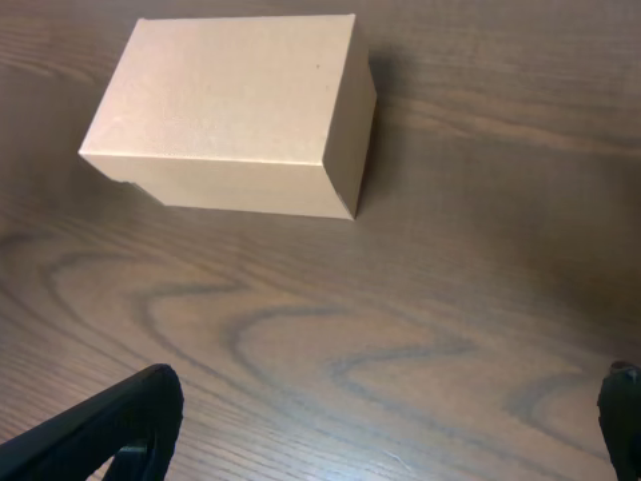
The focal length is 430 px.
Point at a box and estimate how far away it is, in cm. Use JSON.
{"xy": [231, 126], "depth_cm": 30.6}
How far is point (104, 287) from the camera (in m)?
0.40
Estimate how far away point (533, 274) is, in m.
0.34
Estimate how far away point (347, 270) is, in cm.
36.5
